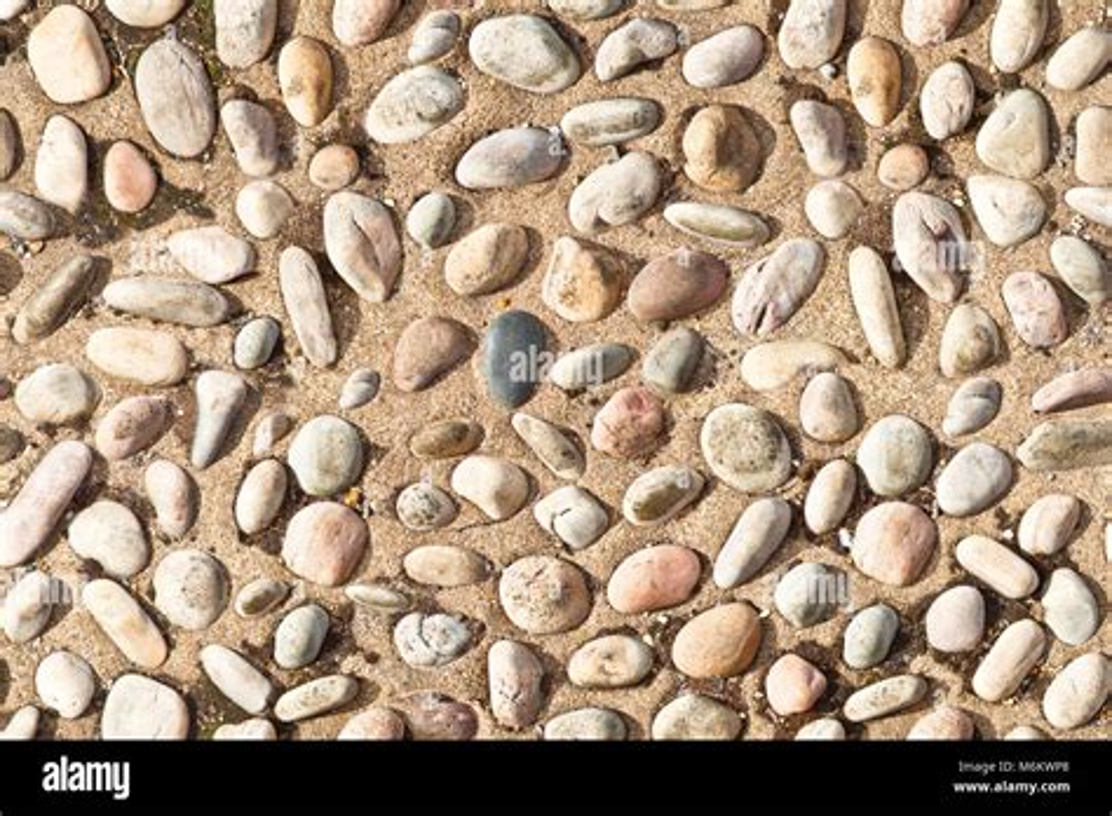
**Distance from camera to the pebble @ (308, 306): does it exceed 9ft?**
nope

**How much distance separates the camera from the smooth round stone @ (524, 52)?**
about 4.2ft

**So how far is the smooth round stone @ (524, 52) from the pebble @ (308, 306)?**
about 0.6ft

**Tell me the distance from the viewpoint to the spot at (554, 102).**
about 4.3ft

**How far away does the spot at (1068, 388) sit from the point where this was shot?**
about 4.2ft

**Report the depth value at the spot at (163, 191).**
about 4.3ft

